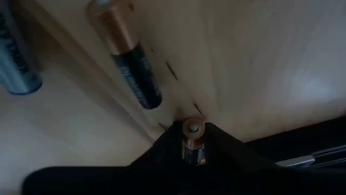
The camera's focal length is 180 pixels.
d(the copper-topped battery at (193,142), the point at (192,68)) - 4.5 centimetres
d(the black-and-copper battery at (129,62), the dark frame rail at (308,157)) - 14.9 centimetres
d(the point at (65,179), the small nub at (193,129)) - 6.8 centimetres
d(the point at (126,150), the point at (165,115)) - 4.3 centimetres
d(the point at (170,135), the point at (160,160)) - 2.3 centimetres
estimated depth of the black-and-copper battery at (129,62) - 6.1 centimetres
